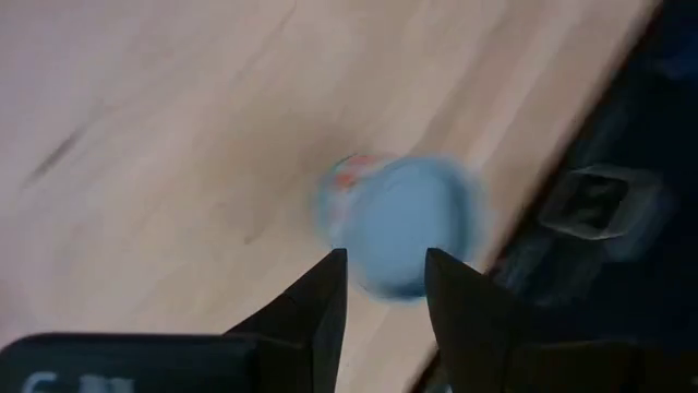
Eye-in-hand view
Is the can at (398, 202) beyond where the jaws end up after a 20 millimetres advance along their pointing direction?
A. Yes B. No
A
